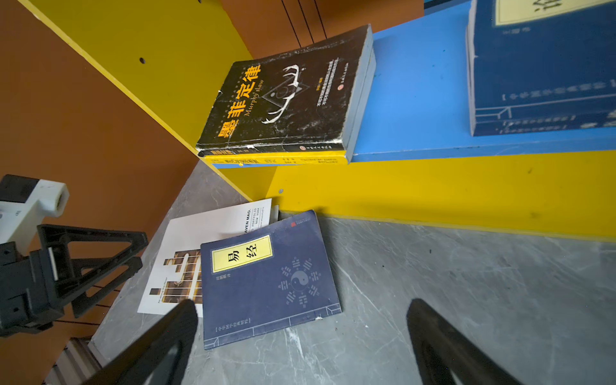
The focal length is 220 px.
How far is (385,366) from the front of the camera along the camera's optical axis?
0.228 m

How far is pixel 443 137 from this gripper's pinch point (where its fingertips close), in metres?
0.164

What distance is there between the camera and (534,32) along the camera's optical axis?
6.12 inches

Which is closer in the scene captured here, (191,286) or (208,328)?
(208,328)

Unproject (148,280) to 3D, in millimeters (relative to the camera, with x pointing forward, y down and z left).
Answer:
(425, 173, 299)

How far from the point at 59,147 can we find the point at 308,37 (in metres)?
0.588

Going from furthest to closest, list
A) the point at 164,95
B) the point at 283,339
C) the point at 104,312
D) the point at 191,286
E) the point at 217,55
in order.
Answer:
the point at 104,312, the point at 191,286, the point at 217,55, the point at 283,339, the point at 164,95

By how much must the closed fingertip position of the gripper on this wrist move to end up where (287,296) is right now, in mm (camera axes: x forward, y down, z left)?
(193, 86, 17)

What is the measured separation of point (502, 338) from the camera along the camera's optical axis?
0.202m

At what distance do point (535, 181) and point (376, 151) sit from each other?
0.203 m

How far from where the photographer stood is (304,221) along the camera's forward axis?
1.044 feet

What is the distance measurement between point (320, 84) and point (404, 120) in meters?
0.092

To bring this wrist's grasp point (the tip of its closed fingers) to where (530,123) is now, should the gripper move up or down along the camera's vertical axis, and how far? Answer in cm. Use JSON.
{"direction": "up", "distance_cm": 8.7}

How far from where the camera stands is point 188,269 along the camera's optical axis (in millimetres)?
391

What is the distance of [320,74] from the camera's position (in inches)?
9.42

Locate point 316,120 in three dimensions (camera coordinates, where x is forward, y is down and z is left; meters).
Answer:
(0.208, -0.060, -0.015)

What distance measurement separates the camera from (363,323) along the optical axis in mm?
256

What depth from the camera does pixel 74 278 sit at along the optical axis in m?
0.186

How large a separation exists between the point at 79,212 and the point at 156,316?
283 mm

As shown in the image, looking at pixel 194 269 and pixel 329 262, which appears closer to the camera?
pixel 329 262

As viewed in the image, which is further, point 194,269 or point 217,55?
point 194,269

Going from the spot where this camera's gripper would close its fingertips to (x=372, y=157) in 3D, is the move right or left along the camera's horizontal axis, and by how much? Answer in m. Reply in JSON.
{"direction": "right", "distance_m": 0.068}

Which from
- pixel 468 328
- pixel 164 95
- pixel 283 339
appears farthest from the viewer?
pixel 283 339

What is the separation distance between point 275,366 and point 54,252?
0.844 ft

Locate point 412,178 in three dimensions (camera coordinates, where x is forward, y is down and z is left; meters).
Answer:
(0.308, -0.011, -0.160)

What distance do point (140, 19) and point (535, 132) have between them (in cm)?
36.5

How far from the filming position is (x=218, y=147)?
268 mm
